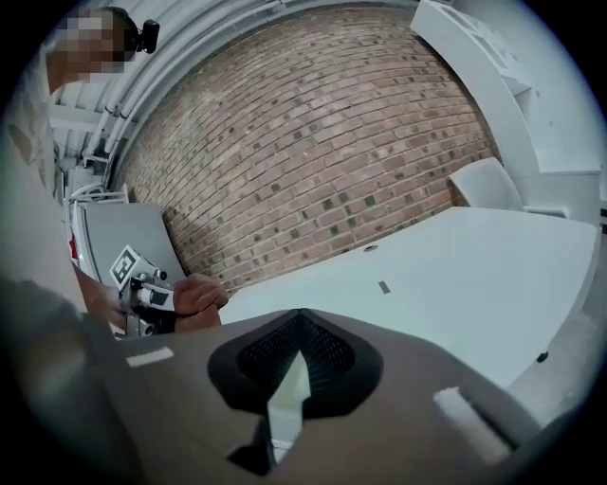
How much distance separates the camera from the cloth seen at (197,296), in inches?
7.1 inches

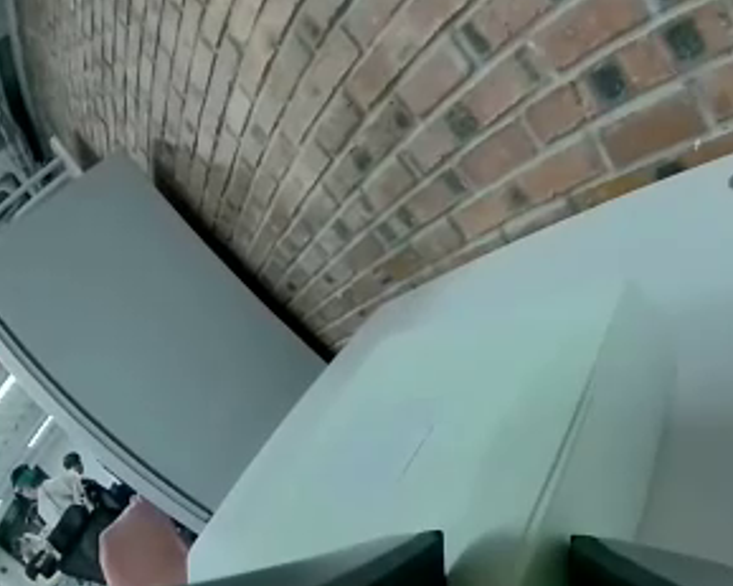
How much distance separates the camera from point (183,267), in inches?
40.9 inches

